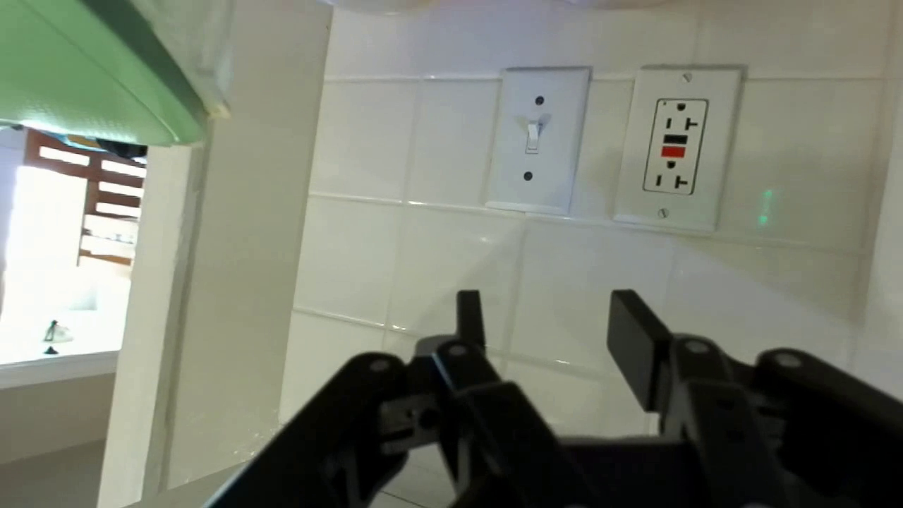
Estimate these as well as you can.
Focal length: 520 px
width of the rectangular white cover plate ... 7 cm
measured distance the rectangular white cover plate at (554, 145) to the dark screw at (539, 101) ... 4 cm
the dark screw distance to camera ... 41 cm
the rectangular white cover plate real-world length ... 11 cm
the outlet camera distance ... 37 cm
